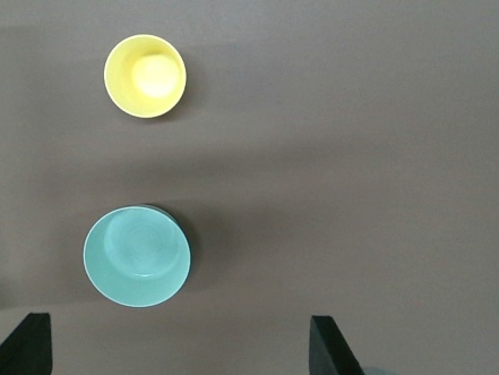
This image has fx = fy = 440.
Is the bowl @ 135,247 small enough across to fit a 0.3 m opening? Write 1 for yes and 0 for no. 1
